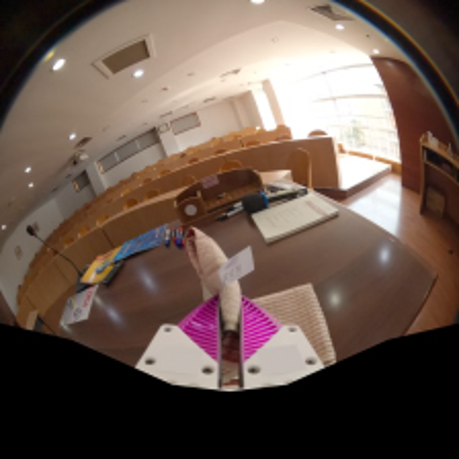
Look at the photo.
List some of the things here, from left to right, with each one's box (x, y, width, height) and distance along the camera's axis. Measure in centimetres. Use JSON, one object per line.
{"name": "yellow booklet", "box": [80, 246, 41, 39], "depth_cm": 72.1}
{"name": "blue booklet", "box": [115, 225, 51, 37], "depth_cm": 77.9}
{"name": "wooden chair", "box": [123, 199, 14, 12], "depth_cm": 313.7}
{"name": "wooden desk organizer", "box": [174, 168, 88, 55], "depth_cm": 84.5}
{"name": "wooden chair", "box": [180, 174, 17, 12], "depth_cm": 275.0}
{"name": "wooden chair", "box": [219, 160, 23, 12], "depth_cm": 263.4}
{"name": "black microphone", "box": [242, 189, 65, 24], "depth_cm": 65.3}
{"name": "open notebook", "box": [252, 193, 86, 51], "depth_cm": 54.0}
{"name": "wooden chair", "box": [287, 148, 24, 41], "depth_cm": 195.0}

